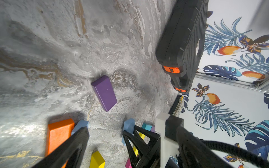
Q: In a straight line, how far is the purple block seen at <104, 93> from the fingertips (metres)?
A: 0.09 metres
